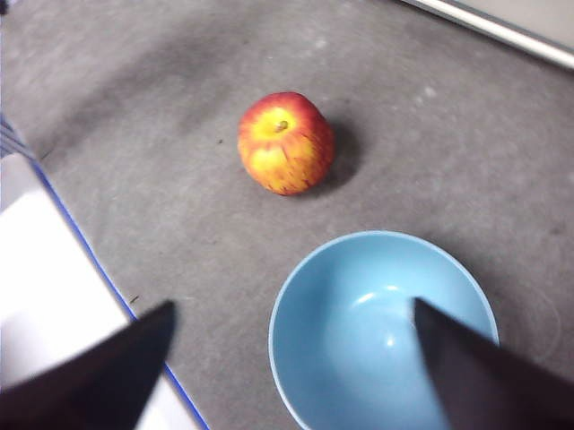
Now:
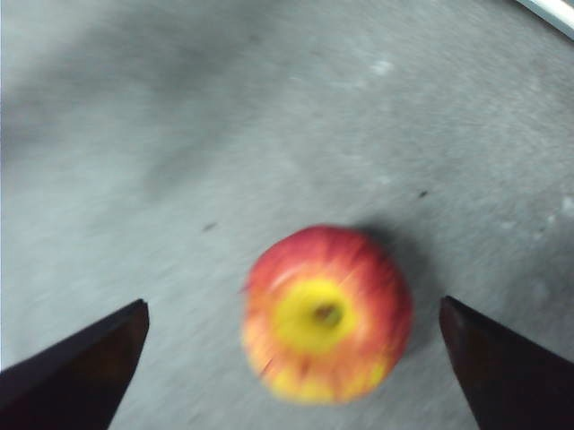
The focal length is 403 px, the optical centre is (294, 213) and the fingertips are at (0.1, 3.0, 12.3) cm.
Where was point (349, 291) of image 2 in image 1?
[290, 109]
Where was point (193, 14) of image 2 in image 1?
[209, 36]
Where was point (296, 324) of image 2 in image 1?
[264, 133]
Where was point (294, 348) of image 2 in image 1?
[262, 140]
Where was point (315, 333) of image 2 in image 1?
[274, 134]
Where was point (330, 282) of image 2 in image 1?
[280, 108]
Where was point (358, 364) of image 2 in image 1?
[296, 139]
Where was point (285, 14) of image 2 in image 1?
[263, 27]
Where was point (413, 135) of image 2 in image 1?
[339, 73]
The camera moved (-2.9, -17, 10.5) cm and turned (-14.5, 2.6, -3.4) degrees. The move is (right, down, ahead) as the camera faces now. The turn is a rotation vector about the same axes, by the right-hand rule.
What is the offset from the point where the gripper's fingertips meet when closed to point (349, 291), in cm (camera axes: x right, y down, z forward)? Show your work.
In image 1: (290, 109)
Lens distortion: small
Without the rotation = (290, 109) rotated by (14.5, -2.6, 3.4) degrees = (280, -11)
Disparity in y = -11 - 291 = -302 px
Pixels from centre = -11 - 213 = -224 px
Depth = (focal length * move down - pixels from centre * move ahead) / disparity = (403 * (-17) - (-224) * 10.5) / (-302) = (-6851 - (-2352)) / (-302) = -4499 / (-302) = 14.9 cm
Right of the camera = (x - centre x) * depth / focal length = (349 - 294) * 14.9 / 403 = 2.0 cm
Down from the camera = (y - centre y) * depth / focal length = (291 - 213) * 14.9 / 403 = 2.9 cm
From the fingertips = (right, down, depth) - fingertips = (2.0, 2.9, 14.9) - (0.1, 3.0, 12.3) = (1.9, -0.1, 2.6) cm
Between the fingers? no
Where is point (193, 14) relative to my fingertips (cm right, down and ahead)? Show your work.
In image 1: (209, 36)
Lens distortion: small
Without the rotation = (209, 36) rotated by (14.5, -2.6, 3.4) degrees = (190, -114)
Disparity in y = -114 - 14 = -128 px
Pixels from centre = -114 - 213 = -327 px
Depth = (focal length * move down - pixels from centre * move ahead) / disparity = (403 * (-17) - (-327) * 10.5) / (-128) = (-6851 - (-3433.5)) / (-128) = -3417.5 / (-128) = 26.7 cm
Right of the camera = (x - centre x) * depth / focal length = (193 - 294) * 26.7 / 403 = -6.7 cm
Down from the camera = (y - centre y) * depth / focal length = (14 - 213) * 26.7 / 403 = -13.2 cm
From the fingertips = (right, down, depth) - fingertips = (-6.7, -13.2, 26.7) - (0.1, 3.0, 12.3) = (-6.8, -16.2, 14.4) cm
Between the fingers? no
